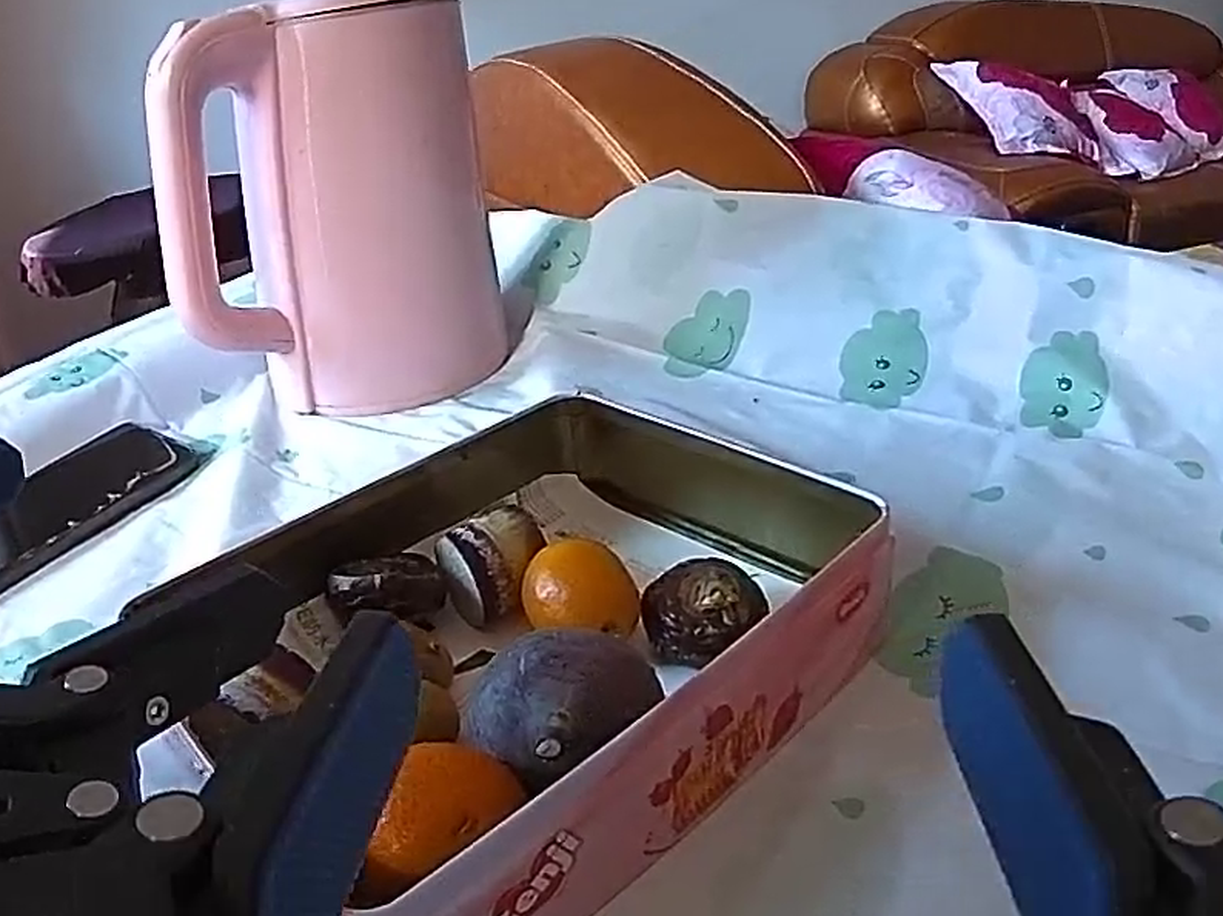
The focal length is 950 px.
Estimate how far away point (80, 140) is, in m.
1.970
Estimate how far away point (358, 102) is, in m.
0.419
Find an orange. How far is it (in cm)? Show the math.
Location: (573, 582)
Edges: (523, 579), (638, 590)
Size in the image = √((638 − 523)² + (590 − 579)²) = 116 px
Actual size ≈ 3.6 cm
Distance from the camera = focal length × actual size ÷ size in the image = 950 × 3.6 ÷ 116 = 29.5 cm
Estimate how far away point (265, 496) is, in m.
0.388
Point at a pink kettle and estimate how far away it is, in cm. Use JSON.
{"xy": [376, 276], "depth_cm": 45.2}
